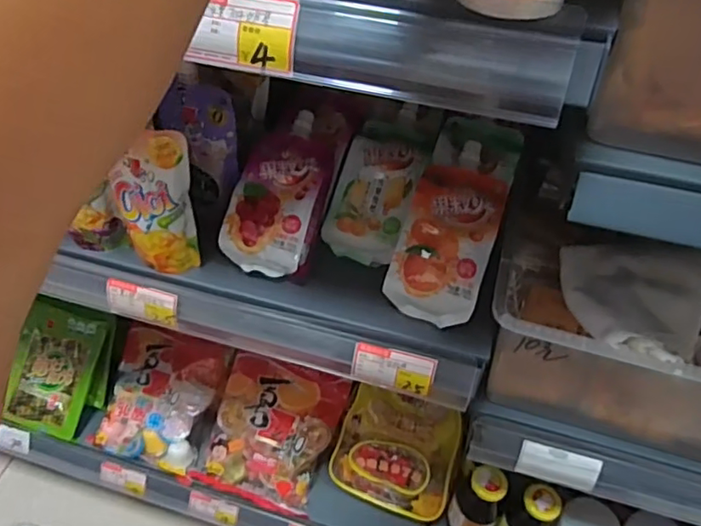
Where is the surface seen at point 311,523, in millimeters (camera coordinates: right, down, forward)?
(-53, 354, 783)

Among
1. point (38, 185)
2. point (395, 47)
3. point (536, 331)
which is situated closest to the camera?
point (38, 185)

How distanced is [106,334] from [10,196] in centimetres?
79.8

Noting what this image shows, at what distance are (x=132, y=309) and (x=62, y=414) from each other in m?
0.398

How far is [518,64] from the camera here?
11.50 inches

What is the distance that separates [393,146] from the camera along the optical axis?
0.564 m

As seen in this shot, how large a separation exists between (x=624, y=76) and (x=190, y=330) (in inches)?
16.54

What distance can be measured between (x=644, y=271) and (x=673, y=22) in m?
0.245

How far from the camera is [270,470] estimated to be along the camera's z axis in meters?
0.777

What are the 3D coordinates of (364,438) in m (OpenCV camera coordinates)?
(0.019, 0.237, 0.775)

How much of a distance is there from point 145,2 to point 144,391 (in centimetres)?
77.9

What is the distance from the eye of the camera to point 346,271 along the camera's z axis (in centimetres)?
55.7

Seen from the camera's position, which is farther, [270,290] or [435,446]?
[435,446]

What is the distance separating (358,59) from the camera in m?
0.314

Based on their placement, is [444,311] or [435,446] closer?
[444,311]

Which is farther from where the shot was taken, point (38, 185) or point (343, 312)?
point (343, 312)

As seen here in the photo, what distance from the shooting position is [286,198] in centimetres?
52.9

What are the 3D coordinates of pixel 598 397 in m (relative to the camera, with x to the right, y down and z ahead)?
(0.232, 0.126, 0.538)

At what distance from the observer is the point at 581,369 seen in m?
0.535

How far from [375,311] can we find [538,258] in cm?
17.1

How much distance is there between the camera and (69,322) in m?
0.850

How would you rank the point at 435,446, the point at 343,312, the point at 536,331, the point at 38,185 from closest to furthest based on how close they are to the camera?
the point at 38,185
the point at 536,331
the point at 343,312
the point at 435,446

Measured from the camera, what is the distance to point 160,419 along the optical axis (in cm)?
81.6
